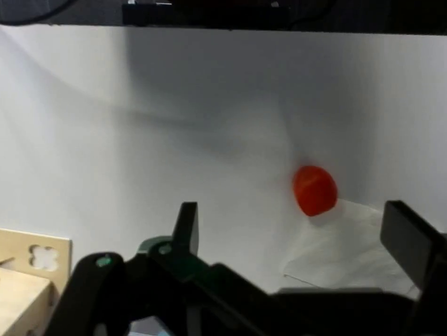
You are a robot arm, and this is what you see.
Q1. How wide should I open the fingers to get around the red toy near <315, 191>?
A: 2.9 cm
B: 4.9 cm
A1. B

